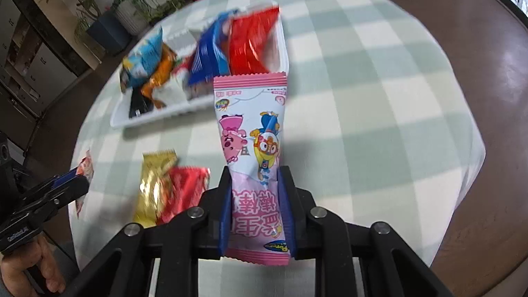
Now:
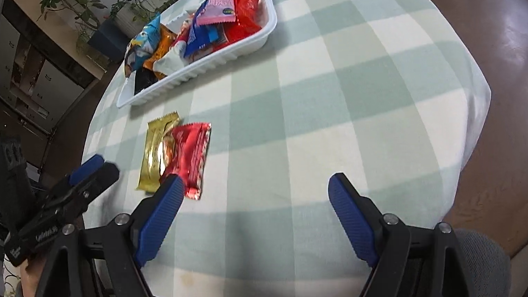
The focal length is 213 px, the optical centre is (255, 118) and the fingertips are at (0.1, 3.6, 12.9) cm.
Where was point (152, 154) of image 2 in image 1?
[148, 192]
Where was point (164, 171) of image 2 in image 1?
[161, 213]
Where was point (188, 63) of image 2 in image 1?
[190, 95]
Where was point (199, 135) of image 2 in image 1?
[197, 182]
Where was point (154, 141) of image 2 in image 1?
[150, 179]
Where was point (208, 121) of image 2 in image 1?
[207, 167]
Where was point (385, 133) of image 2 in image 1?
[380, 210]
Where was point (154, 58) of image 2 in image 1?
[153, 84]
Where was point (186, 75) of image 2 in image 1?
[186, 109]
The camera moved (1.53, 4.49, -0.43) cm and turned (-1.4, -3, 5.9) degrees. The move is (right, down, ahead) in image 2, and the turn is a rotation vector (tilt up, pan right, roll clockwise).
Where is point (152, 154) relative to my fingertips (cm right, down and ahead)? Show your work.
Same point in image 1: (148, 192)
Lens distortion: too large to triangulate
Estimated depth ≈ 20.2 cm
Right of the camera ≈ -10.8 cm
Down from the camera ≈ 3.7 cm
Offset = (right, down, depth) − fingertips = (-10.8, 3.7, 20.2) − (0.1, 3.6, 12.9) = (-10.9, 0.1, 7.3) cm
Between the fingers? no
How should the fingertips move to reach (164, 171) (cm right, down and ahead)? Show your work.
Same point in image 1: (161, 213)
Lens distortion: too large to triangulate
Estimated depth ≈ 19.1 cm
Right of the camera ≈ -8.9 cm
Down from the camera ≈ 5.1 cm
Offset = (right, down, depth) − fingertips = (-8.9, 5.1, 19.1) − (0.1, 3.6, 12.9) = (-9.0, 1.5, 6.2) cm
Between the fingers? no
